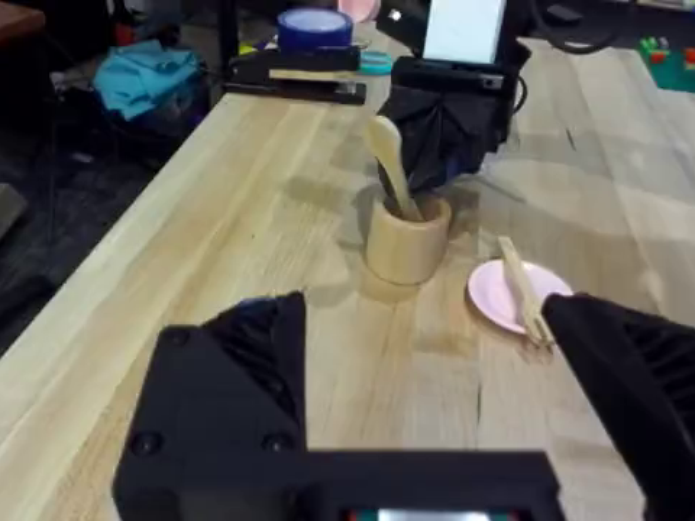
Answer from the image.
Please report the distance between the lens and the container at (406, 240). [centimetres]
40.0
In this image, which is closer: the spot at pixel (355, 41) or the spot at pixel (125, 265)?
spot at pixel (125, 265)
The container at (406, 240) to the spot at pixel (404, 361), how far (centimetres)?
9.0
What's the depth of the spot at pixel (422, 361) in this frame (centimetres)?
37.2
How far does the spot at pixel (416, 363) lie from the point of view of this shot (centimetres)?
37.0
